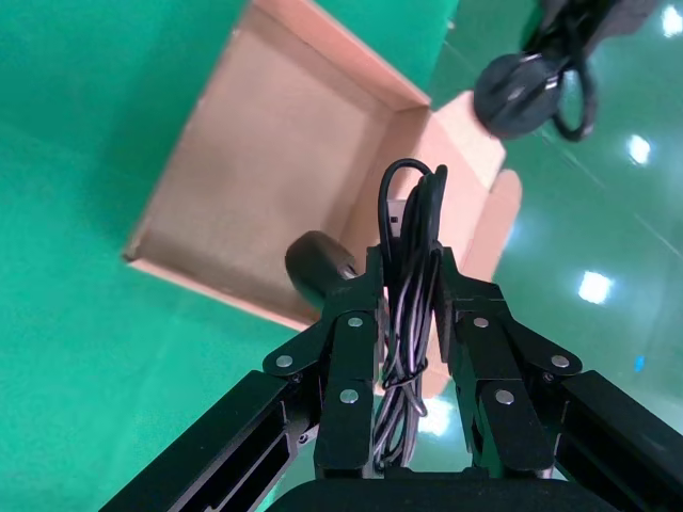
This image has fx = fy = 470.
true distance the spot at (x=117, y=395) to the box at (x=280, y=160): 22.6 centimetres
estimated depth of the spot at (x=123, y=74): 33.8 centimetres
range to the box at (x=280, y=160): 41.4 centimetres
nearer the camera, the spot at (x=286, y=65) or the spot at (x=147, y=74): the spot at (x=147, y=74)
